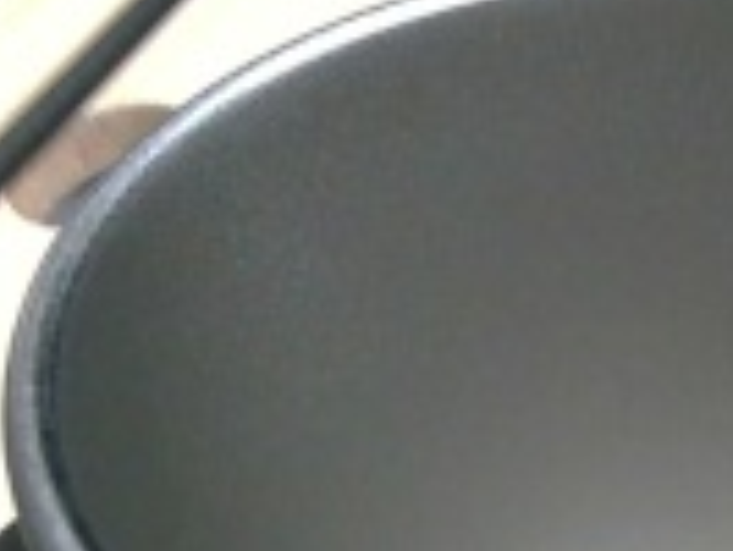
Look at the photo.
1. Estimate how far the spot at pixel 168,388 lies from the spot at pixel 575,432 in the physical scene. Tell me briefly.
Between the spot at pixel 575,432 and the spot at pixel 168,388, the distance is 4.3 centimeters.
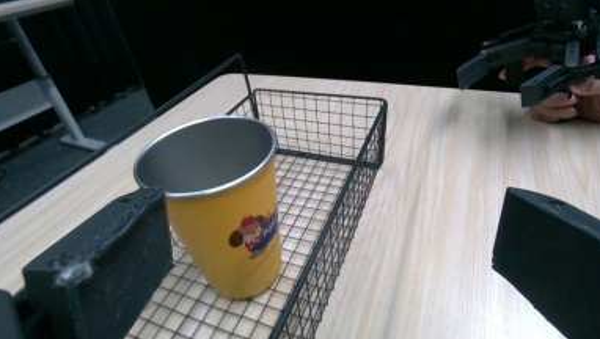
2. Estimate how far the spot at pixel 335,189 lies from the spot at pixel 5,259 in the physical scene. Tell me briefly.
Between the spot at pixel 5,259 and the spot at pixel 335,189, the distance is 32.0 centimeters.
